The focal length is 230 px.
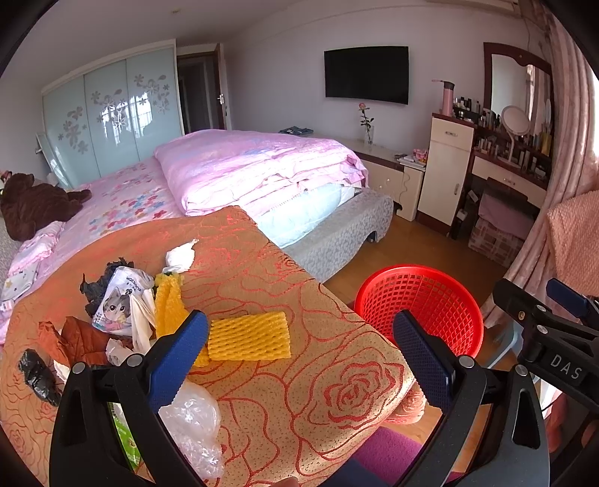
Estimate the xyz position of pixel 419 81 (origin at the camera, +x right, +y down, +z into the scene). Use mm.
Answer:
(941, -1318, 1266)

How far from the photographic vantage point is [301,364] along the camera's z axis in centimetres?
19.4

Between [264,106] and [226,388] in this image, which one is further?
[264,106]

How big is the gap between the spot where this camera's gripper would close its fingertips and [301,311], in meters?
0.119

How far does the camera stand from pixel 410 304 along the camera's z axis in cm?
39.4

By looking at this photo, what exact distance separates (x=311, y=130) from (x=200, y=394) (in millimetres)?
2720

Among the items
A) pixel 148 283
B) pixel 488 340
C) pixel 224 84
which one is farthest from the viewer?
pixel 224 84

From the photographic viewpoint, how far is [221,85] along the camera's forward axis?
3043mm

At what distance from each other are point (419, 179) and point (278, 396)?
1.565 metres

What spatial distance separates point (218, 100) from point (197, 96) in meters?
0.454

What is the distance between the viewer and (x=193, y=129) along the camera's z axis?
3.253m

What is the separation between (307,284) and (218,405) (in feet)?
0.565

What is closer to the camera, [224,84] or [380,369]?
[380,369]

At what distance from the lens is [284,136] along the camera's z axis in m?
1.281

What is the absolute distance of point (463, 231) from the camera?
138.1cm

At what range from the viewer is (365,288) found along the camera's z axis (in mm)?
331

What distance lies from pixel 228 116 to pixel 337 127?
92.80 inches

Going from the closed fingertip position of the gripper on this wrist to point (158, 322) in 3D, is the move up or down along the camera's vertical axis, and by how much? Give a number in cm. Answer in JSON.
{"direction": "down", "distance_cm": 1.9}

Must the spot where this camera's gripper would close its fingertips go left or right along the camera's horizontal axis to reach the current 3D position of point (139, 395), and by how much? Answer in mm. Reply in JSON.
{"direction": "left", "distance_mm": 47}

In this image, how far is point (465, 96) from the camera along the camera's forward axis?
1.059m

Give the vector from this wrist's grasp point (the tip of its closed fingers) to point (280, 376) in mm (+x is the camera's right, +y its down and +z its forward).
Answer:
(-17, 79, 54)

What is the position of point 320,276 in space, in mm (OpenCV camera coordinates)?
(94, 120, 1031)

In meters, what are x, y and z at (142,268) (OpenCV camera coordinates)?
(-0.245, 0.030, 0.300)

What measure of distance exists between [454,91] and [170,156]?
1965 mm

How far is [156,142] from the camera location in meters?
2.739

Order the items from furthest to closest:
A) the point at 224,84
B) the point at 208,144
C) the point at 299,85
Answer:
1. the point at 224,84
2. the point at 299,85
3. the point at 208,144

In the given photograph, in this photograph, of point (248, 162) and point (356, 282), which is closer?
point (248, 162)
